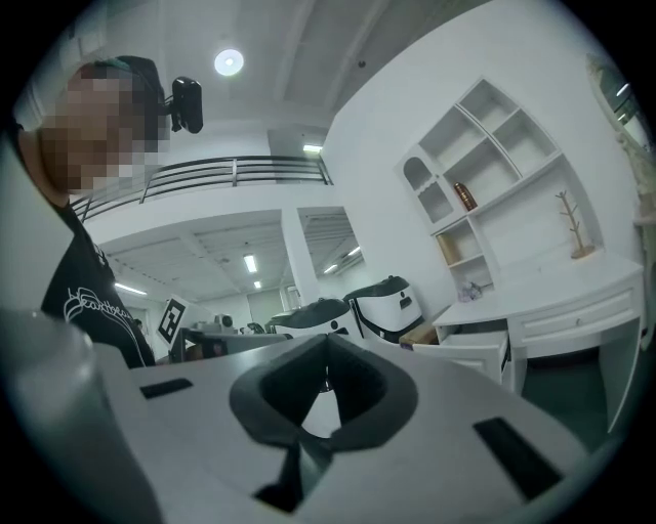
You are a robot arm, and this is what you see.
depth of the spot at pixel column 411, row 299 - 122.0 cm
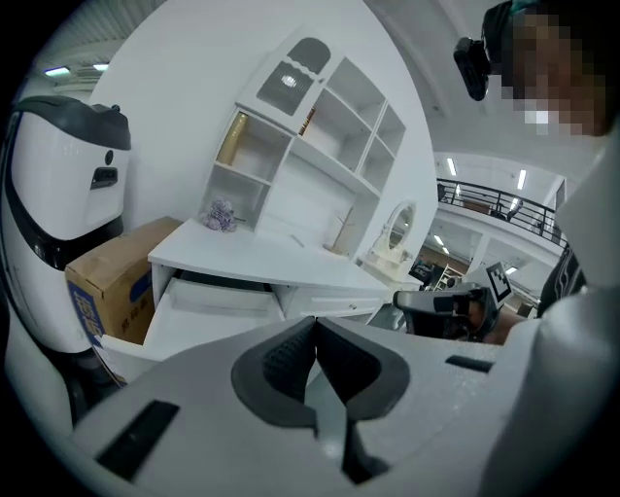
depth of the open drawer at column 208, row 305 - 40.6 cm
